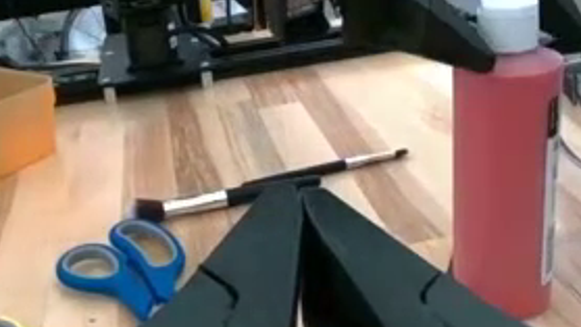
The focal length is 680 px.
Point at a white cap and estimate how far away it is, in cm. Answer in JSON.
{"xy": [511, 11], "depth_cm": 30.2}
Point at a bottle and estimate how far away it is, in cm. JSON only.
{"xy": [507, 98], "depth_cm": 30.2}
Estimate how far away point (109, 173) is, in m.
0.570
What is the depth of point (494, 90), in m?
0.303
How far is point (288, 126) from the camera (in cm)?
61.6
